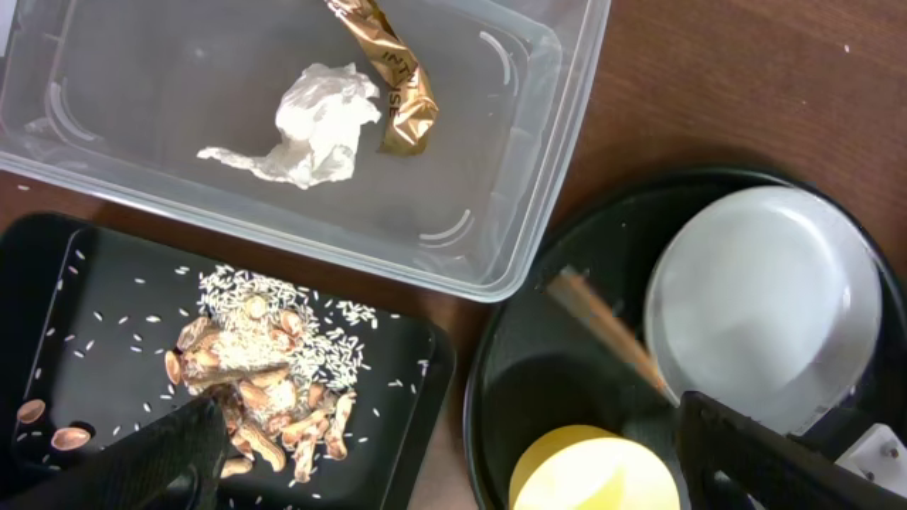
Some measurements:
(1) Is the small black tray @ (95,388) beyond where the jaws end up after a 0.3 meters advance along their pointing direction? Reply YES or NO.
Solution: NO
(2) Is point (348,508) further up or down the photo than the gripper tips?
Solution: down
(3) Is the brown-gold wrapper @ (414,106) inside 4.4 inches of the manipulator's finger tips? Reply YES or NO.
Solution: NO
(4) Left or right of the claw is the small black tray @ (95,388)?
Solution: left
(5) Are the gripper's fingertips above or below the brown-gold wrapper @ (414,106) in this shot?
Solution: below
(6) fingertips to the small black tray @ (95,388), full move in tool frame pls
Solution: 0.241 meters left, 0.143 meters down and 0.164 meters forward
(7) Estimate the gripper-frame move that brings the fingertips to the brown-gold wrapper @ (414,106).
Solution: 0.025 meters left, 0.030 meters up and 0.226 meters forward
